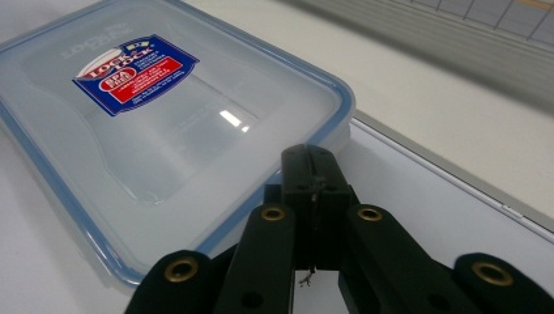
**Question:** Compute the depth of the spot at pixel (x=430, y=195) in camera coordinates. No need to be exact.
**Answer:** About 17 cm.

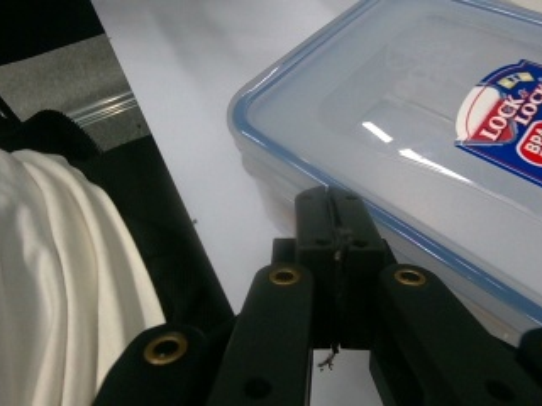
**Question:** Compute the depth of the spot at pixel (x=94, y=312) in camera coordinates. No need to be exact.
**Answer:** About 19 cm.

